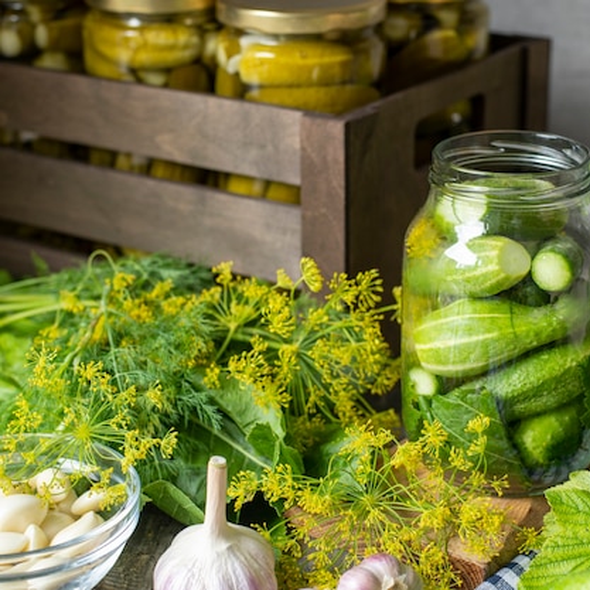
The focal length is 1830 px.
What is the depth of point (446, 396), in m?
0.884
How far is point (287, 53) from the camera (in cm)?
106.2
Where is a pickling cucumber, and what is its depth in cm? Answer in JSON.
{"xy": [490, 333], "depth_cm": 86.8}
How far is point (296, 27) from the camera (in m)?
1.052
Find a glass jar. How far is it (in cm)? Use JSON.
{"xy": [510, 306], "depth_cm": 86.8}
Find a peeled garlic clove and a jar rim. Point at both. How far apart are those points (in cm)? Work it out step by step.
Peeled garlic clove: pixel (78, 532), depth: about 82.7 cm
Jar rim: pixel (512, 166), depth: about 93.6 cm
Gap in the image plane: about 26.5 cm
Depth gap = 93.6 - 82.7 = 10.9 cm
Total distance = sqrt(gap in the image plane^2 + depth gap^2) = sqrt(26.5^2 + 10.9^2) = 28.7 cm
